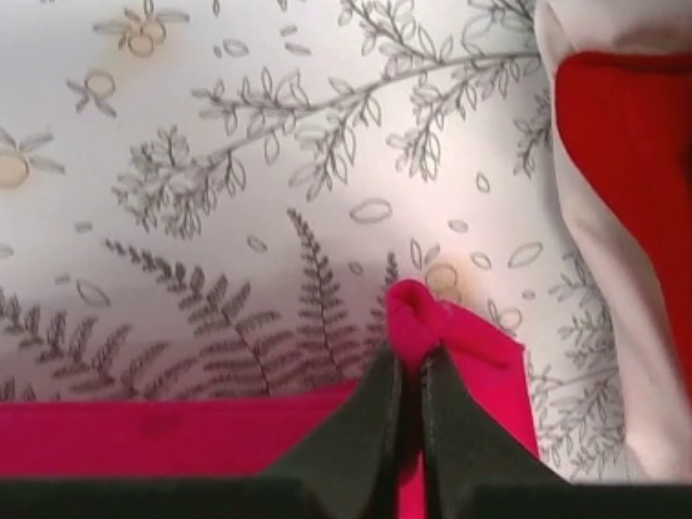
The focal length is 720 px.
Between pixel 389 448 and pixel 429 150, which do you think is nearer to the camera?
pixel 389 448

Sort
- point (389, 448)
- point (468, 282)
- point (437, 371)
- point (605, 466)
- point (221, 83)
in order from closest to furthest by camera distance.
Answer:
point (389, 448), point (437, 371), point (221, 83), point (468, 282), point (605, 466)

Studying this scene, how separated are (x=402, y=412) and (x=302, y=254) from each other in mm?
85

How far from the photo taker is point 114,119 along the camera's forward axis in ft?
0.547

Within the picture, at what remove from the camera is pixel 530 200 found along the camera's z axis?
19.0cm

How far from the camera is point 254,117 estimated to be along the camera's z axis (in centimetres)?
17.2

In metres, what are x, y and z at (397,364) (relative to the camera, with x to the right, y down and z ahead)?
(0.009, 0.018, 0.126)

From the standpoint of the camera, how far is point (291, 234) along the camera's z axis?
181 millimetres

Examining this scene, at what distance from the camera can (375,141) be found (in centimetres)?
17.8

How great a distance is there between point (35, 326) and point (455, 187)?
10.7 centimetres

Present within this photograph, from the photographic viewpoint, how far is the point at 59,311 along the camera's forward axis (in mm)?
175

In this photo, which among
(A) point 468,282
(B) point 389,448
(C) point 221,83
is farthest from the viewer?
(A) point 468,282

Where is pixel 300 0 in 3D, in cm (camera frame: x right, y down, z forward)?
(-1.0, -5.9, 16.7)

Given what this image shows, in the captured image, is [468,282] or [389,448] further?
[468,282]

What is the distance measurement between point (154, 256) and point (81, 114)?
0.036 m

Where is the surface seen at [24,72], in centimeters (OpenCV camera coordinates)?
(-6.9, -4.0, 16.1)

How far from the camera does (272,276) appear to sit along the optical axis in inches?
7.19

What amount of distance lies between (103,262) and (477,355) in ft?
0.305

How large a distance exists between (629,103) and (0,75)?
13.2cm

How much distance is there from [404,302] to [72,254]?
78 mm

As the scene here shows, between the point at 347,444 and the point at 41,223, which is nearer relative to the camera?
the point at 347,444

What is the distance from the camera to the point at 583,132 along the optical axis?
150mm

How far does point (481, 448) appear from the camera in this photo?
87 mm
